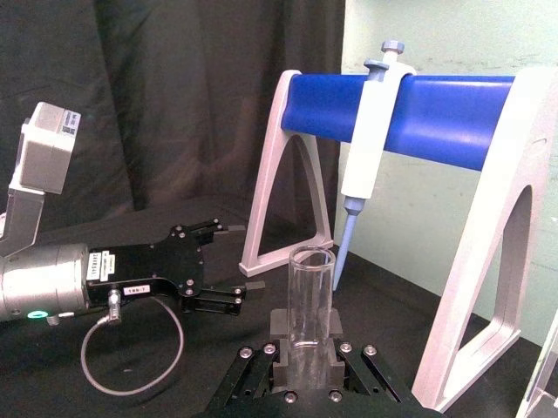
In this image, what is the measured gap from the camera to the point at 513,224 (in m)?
0.294

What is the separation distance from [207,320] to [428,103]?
0.331 metres

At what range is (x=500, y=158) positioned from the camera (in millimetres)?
236

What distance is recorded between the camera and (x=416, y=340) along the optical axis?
1.285ft

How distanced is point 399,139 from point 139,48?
1.765 ft

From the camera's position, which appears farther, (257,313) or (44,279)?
(257,313)

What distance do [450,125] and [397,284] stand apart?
277mm

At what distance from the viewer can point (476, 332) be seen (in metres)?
0.397

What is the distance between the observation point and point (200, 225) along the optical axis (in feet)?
1.177

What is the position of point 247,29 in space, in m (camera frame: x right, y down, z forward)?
(-0.065, -0.377, 0.711)

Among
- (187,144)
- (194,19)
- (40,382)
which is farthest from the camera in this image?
(187,144)

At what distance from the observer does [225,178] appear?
82.4 centimetres

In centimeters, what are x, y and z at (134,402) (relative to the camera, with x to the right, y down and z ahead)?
(-13.1, 17.6, 31.0)

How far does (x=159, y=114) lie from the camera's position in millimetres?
692

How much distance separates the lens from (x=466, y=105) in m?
0.262

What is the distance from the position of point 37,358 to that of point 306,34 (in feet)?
2.448

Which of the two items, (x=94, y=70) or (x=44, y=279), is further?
(x=94, y=70)
